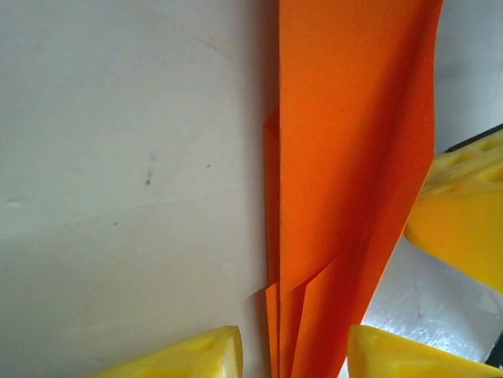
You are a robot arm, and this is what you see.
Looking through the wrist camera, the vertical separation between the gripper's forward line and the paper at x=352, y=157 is 37 mm up.
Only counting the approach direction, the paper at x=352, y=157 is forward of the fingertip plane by 45 mm.
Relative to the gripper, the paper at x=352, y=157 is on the right.
